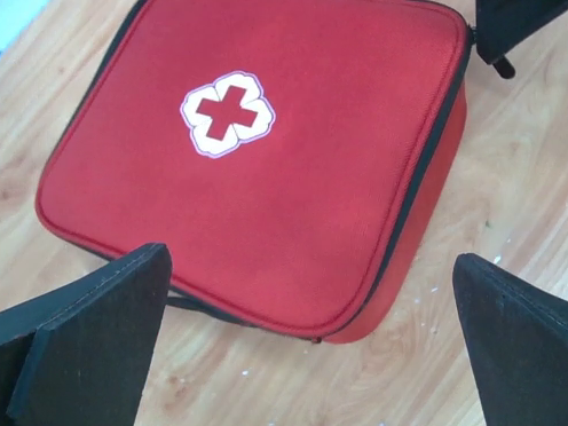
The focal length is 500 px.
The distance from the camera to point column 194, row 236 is 29.0 cm.
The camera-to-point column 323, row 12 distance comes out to 31.8 cm.
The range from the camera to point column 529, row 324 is 9.5 cm.
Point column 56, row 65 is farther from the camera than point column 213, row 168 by 23.8 cm.
